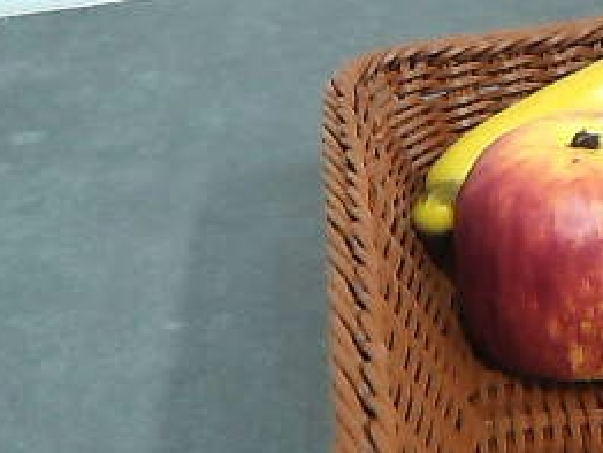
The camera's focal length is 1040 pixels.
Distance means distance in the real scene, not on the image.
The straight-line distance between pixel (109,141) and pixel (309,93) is 10.5 cm.
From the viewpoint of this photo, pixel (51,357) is 36.1 cm away.
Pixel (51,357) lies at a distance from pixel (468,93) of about 18.6 cm.
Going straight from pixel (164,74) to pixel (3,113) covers 9.1 cm.
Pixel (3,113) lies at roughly 57.9 cm from the camera.
